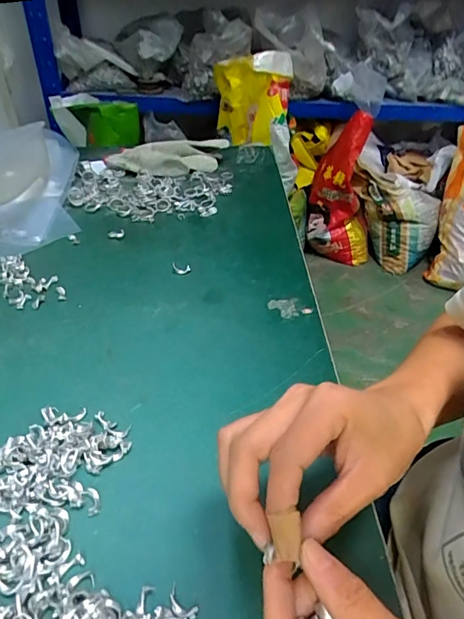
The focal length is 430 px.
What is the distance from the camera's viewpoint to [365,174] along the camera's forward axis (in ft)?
5.862

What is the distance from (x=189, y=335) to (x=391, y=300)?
56.63 inches

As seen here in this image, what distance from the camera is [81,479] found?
309mm

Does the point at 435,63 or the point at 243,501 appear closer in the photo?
the point at 243,501

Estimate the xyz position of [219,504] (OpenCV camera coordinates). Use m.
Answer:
(-0.008, 0.135, 0.299)

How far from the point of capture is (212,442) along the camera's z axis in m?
0.336

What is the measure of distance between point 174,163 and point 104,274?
287 mm

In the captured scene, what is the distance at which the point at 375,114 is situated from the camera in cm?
162.0

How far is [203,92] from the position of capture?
1.677 meters

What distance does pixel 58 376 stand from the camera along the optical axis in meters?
0.386

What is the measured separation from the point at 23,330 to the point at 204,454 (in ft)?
0.755

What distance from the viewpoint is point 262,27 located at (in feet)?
5.084

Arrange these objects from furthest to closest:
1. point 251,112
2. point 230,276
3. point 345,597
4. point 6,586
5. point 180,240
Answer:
point 251,112, point 180,240, point 230,276, point 6,586, point 345,597

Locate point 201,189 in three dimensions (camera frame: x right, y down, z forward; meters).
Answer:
(-0.048, -0.186, 0.672)

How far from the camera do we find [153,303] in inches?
18.47

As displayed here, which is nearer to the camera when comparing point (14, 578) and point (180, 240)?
point (14, 578)

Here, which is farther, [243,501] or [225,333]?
[225,333]

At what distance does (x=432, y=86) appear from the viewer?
1756 millimetres

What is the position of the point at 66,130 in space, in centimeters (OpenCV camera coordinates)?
(-58.4, -62.9, 152.3)

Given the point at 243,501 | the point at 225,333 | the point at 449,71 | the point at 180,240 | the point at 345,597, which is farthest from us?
the point at 449,71

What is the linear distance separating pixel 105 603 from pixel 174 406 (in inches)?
5.80

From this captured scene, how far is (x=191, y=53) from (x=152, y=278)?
4.870 ft
